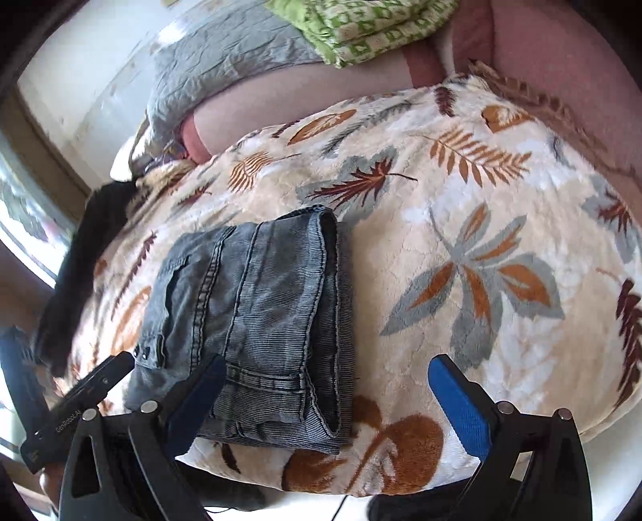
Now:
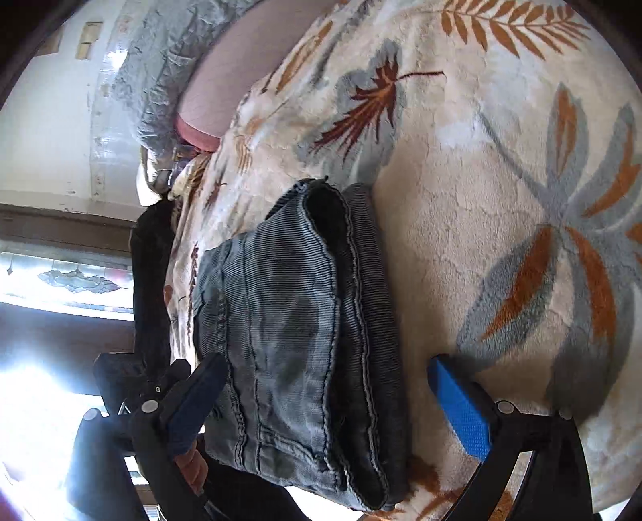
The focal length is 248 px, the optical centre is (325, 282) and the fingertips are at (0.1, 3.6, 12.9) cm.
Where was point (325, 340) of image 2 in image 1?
[309, 296]
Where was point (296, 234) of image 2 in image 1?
[304, 232]
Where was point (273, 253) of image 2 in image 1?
[281, 239]
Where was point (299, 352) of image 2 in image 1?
[285, 304]
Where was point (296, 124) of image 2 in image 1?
[304, 174]
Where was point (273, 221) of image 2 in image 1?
[288, 220]
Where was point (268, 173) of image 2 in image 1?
[266, 198]
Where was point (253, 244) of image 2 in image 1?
[267, 229]
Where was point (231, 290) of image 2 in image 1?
[230, 256]
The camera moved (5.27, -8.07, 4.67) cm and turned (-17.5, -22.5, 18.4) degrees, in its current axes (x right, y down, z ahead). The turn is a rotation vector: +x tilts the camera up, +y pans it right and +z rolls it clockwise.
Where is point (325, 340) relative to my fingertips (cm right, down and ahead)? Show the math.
Match in image 1: (309, 296)
Lens distortion: small
With the camera's turn undone = (309, 296) rotated by (17.5, 22.5, -18.4) degrees = (402, 206)
Parallax in y = 206 − 340 = -134 px
Pixels from centre = 206 − 282 = -76 px
Depth = (focal length × move down − pixels from centre × move ahead) ÷ parallax = (248 × (-8.07) − (-76) × 4.67) ÷ (-134) = (-2001.36 − (-354.92)) ÷ (-134) = -1646.44 ÷ (-134) = 12.3 cm
Right of the camera = (x − centre x) × depth ÷ focal length = (325 − 325) × 12.3 ÷ 248 = 0.0 cm
Down from the camera = (y − centre y) × depth ÷ focal length = (340 − 282) × 12.3 ÷ 248 = 2.9 cm
From the fingertips = (right, down, depth) − fingertips = (0.0, 2.9, 12.3) − (0.1, 3.6, 12.9) = (-0.1, -0.7, -0.6) cm
Between the fingers? yes
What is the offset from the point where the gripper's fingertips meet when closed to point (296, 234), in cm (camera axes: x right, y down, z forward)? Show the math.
Match in image 1: (304, 232)
Lens distortion: small
With the camera's turn undone = (304, 232) rotated by (17.5, 22.5, -18.4) degrees = (375, 136)
Parallax in y = 136 − 234 = -98 px
Pixels from centre = 136 − 282 = -146 px
Depth = (focal length × move down − pixels from centre × move ahead) ÷ parallax = (248 × (-8.07) − (-146) × 4.67) ÷ (-98) = (-2001.36 − (-681.82)) ÷ (-98) = -1319.54 ÷ (-98) = 13.5 cm
Right of the camera = (x − centre x) × depth ÷ focal length = (296 − 325) × 13.5 ÷ 248 = -1.6 cm
Down from the camera = (y − centre y) × depth ÷ focal length = (234 − 282) × 13.5 ÷ 248 = -2.6 cm
From the fingertips = (right, down, depth) − fingertips = (-1.6, -2.6, 13.5) − (0.1, 3.6, 12.9) = (-1.7, -6.2, 0.6) cm
Between the fingers? no
